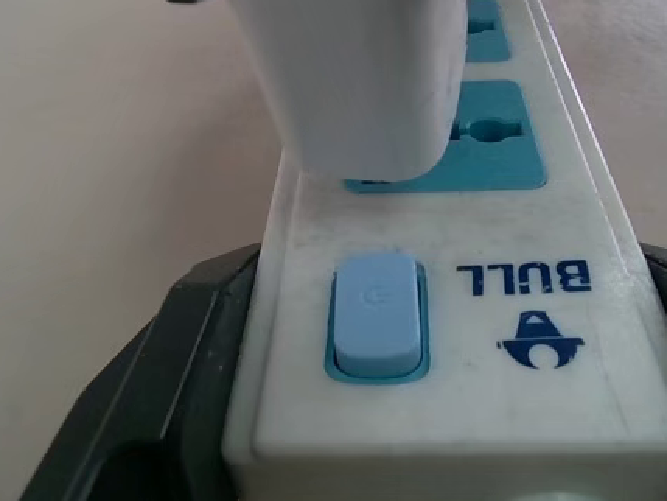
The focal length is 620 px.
Can you tell me which is farther away, point (316, 44) or point (104, 215)? Tell me briefly.
Point (104, 215) is further.
More than 5.7 centimetres between the camera and point (87, 245)?
yep
If I drew a straight line from point (104, 215) to point (355, 350), how long would it be? [cm] Tell me briefly.
About 9.7 centimetres apart.
Now determine: point (355, 350) or point (478, 122), which is farther from the camera? Tell me briefly.
Point (478, 122) is more distant.
So how far away from us is point (527, 273) in this picture? [cm] Tell me briefly.
About 8.3 centimetres.
